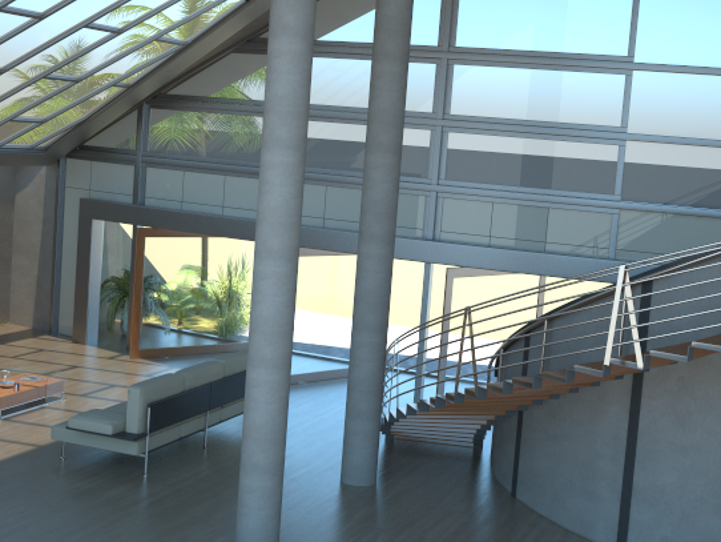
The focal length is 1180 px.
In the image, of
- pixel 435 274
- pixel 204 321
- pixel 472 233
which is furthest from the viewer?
pixel 435 274

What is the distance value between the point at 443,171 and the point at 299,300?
2811mm

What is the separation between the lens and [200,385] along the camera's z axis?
1313cm

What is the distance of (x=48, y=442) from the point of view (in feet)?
43.1

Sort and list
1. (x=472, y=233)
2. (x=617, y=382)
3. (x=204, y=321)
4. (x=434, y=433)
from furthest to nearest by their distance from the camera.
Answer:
(x=204, y=321) → (x=472, y=233) → (x=434, y=433) → (x=617, y=382)

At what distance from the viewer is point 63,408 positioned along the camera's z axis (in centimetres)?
1468

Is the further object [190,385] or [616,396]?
[190,385]

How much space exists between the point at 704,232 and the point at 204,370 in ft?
21.4

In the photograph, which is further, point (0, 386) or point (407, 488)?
point (0, 386)

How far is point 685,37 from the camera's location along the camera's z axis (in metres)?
14.7

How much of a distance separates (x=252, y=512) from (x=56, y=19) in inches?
254

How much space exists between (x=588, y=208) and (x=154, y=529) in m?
7.32

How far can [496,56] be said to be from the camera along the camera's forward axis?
15.4 metres

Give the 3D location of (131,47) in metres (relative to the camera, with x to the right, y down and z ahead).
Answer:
(-2.97, -2.90, 15.37)

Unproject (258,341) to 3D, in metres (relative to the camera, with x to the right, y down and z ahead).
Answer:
(-0.85, 0.59, 9.98)

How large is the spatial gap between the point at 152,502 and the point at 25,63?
19.8 ft

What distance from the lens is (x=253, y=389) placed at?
32.9 ft

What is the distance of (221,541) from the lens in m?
10.4

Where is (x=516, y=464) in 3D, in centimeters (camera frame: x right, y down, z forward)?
(163, 201, 1225)

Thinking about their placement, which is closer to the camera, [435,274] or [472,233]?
[472,233]

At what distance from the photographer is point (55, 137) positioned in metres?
18.1

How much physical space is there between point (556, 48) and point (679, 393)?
6296mm

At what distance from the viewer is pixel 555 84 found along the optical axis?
15.2 metres
